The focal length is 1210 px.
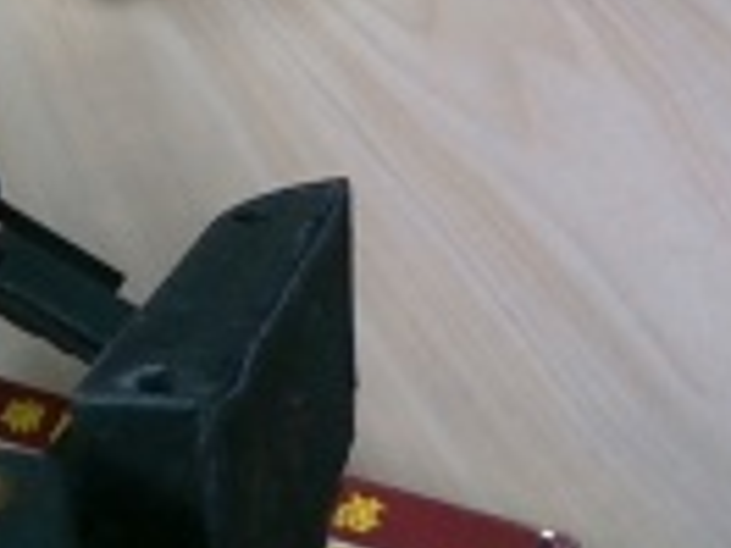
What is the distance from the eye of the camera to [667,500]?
20.9 cm

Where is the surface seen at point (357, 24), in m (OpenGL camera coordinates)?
(-0.001, 0.060, -0.289)

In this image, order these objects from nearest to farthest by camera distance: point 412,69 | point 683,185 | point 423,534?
point 423,534
point 683,185
point 412,69

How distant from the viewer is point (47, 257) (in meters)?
0.199

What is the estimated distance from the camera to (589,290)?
235mm

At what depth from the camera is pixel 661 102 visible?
255 mm

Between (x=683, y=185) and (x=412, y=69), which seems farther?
(x=412, y=69)

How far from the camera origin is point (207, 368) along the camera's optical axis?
0.074 m

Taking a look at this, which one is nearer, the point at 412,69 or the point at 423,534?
the point at 423,534

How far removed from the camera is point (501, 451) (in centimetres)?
22.2

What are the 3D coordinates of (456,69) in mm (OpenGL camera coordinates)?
(22, 47, -274)

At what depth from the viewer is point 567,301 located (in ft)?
0.771

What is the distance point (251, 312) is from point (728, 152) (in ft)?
0.610

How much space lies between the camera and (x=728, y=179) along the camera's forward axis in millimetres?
241

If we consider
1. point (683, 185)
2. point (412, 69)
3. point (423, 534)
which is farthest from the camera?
point (412, 69)

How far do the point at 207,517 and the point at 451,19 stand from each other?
225mm

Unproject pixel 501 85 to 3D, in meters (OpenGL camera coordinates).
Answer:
(0.031, 0.042, -0.268)

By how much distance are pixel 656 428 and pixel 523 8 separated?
11.2 centimetres

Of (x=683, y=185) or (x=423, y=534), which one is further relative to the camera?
(x=683, y=185)

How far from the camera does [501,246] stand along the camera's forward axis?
24.5cm

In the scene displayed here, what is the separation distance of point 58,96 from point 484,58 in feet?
0.336

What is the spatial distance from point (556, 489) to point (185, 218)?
4.05 inches

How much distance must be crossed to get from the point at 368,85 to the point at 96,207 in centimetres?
6.5
